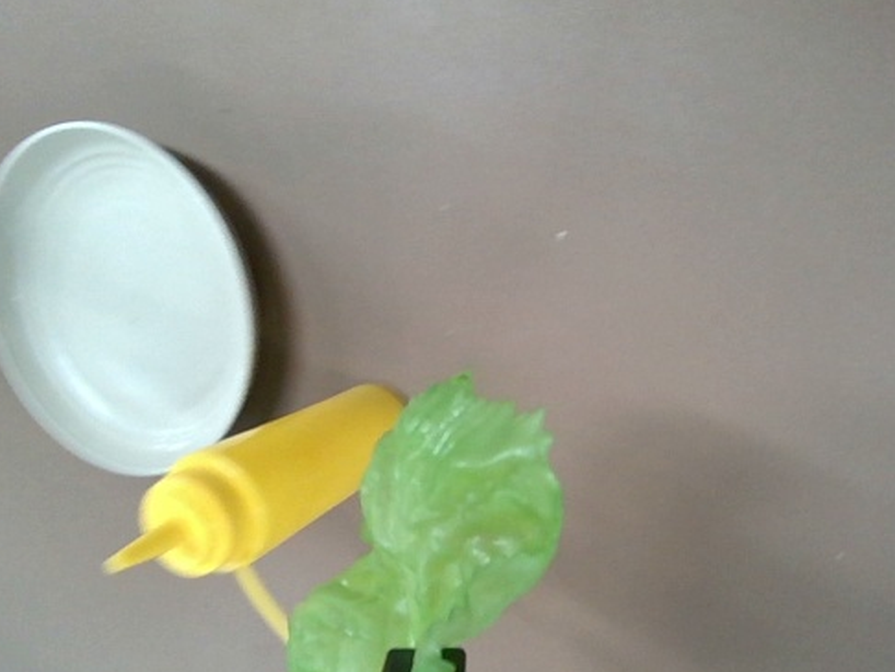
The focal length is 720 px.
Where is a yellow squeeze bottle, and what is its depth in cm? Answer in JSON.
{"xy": [247, 490], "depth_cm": 26.0}
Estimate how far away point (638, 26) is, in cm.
29.3
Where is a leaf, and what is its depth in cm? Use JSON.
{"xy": [461, 494], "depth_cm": 17.5}
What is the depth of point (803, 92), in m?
0.28
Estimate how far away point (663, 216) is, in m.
0.31
